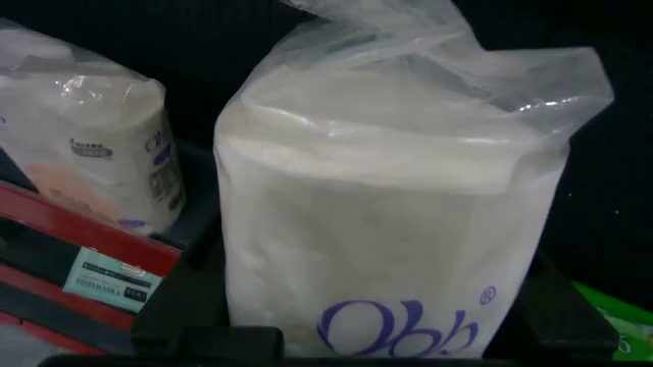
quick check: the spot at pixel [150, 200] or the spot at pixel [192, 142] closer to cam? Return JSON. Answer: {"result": "spot at pixel [150, 200]"}
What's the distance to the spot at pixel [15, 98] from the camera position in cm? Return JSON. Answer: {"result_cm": 23.0}
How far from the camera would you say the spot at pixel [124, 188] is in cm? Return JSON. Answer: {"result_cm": 28.3}
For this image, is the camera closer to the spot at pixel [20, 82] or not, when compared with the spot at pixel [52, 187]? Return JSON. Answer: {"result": true}
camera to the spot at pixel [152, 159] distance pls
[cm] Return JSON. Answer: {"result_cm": 27.5}
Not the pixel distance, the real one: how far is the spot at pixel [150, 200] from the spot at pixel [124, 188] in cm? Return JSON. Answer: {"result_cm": 2.8}
